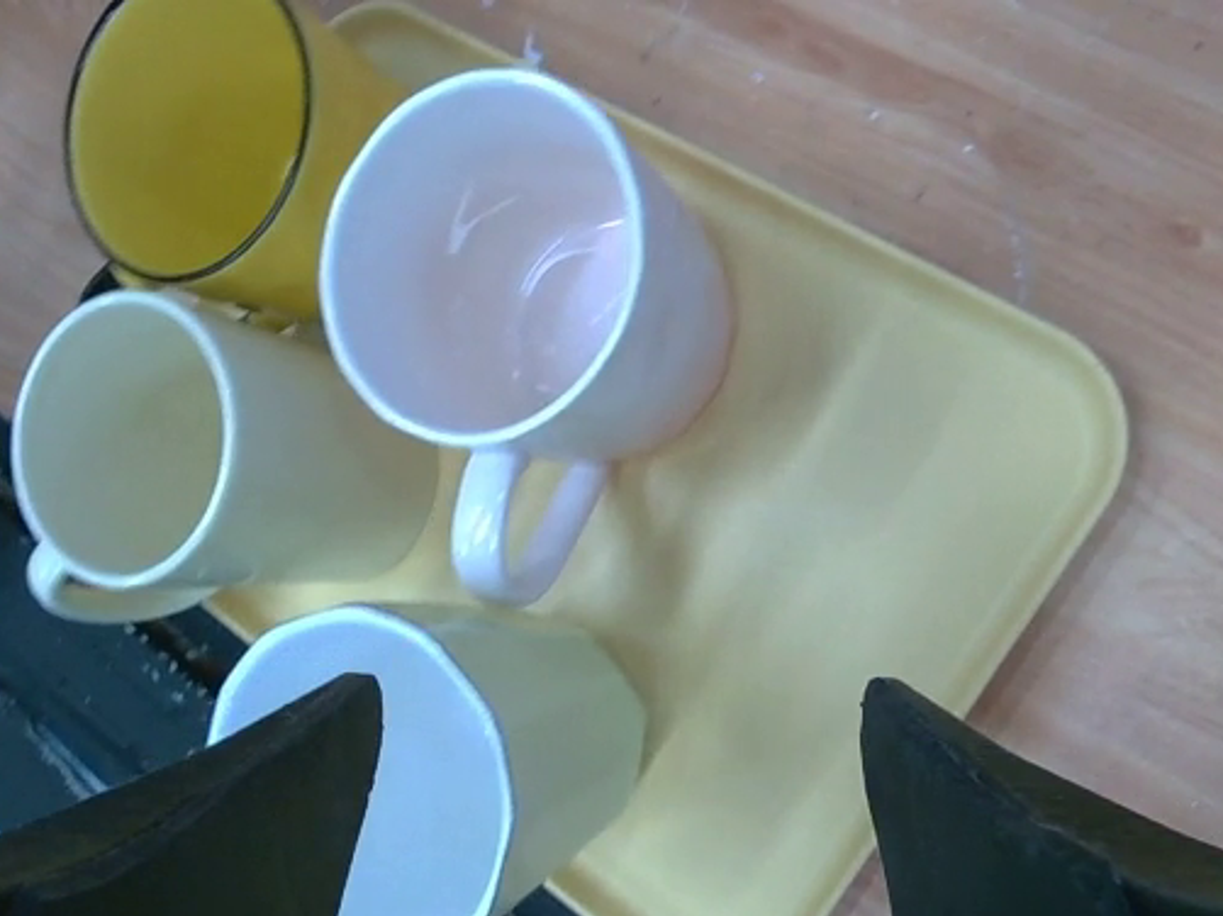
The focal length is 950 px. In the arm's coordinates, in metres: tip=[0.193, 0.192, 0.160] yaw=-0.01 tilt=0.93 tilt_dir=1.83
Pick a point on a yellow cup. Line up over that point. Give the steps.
Yellow cup: at (218, 120)
Going straight down, the gripper lands at: (798, 650)
Offset right in the picture ≈ -0.177 m
Offset up in the picture ≈ 0.169 m
Picture right, in the arm's axes = (cos(yaw), sin(yaw)) = (cos(-0.01), sin(-0.01)) = (1.000, -0.010)
Picture up, in the arm's axes = (-sin(yaw), cos(yaw)) = (0.010, 1.000)
Move = offset right × picture right + offset up × picture up = -0.177 × (1.000, -0.010) + 0.169 × (0.010, 1.000) = (-0.175, 0.171) m
Target = tip + move = (0.193, 0.192) + (-0.175, 0.171) = (0.018, 0.363) m
Length of the move = √((-0.175)² + 0.171²) = 0.245 m
Already lined up (within 0.02 m)? 0.245 ≥ 0.02, so no
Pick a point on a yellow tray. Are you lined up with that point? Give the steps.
Yellow tray: at (900, 464)
Going straight down, the gripper lands at: (798, 650)
Offset right in the picture ≈ 0.029 m
Offset up in the picture ≈ 0.055 m
Picture right, in the arm's axes = (cos(yaw), sin(yaw)) = (cos(-0.01), sin(-0.01)) = (1.000, -0.010)
Picture up, in the arm's axes = (-sin(yaw), cos(yaw)) = (0.010, 1.000)
Move = offset right × picture right + offset up × picture up = 0.029 × (1.000, -0.010) + 0.055 × (0.010, 1.000) = (0.030, 0.055) m
Target = tip + move = (0.193, 0.192) + (0.030, 0.055) = (0.223, 0.247) m
Length of the move = √(0.030² + 0.055²) = 0.063 m
Lined up (within 0.02 m)? 0.063 ≥ 0.02, so no
